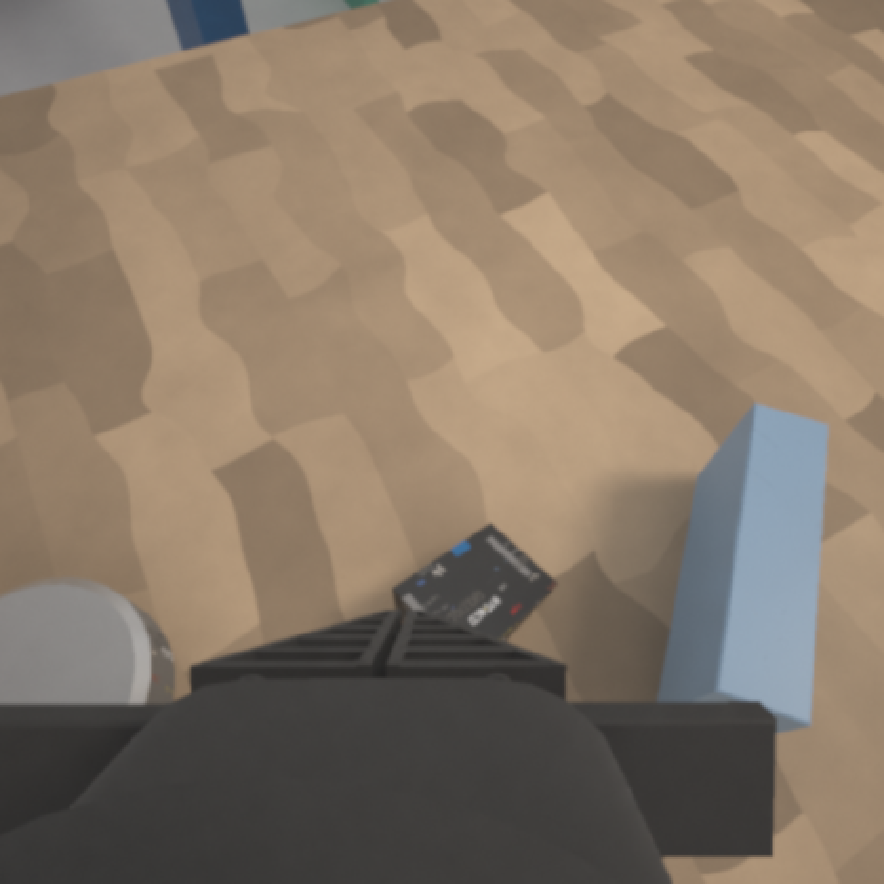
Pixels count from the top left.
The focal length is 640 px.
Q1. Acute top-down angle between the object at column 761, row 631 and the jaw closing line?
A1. 70°.

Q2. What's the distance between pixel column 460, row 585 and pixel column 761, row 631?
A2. 112 millimeters.

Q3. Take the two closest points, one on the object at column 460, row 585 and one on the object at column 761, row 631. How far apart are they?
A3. 51 millimeters.

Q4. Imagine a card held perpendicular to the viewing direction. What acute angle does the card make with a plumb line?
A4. 60°.

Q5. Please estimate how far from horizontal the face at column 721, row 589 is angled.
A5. 89°.

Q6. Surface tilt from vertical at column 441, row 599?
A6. 59°.

